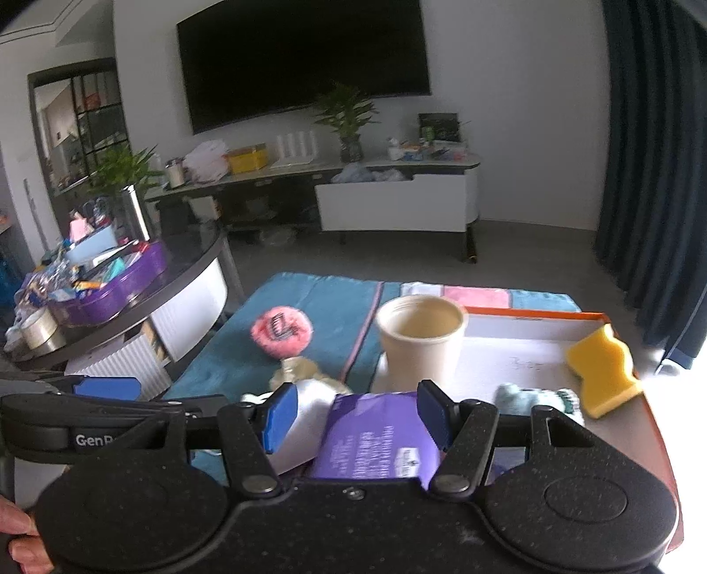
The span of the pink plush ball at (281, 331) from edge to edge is 7.3 centimetres.
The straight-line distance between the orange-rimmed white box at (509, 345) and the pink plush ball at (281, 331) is 30.1 centimetres.
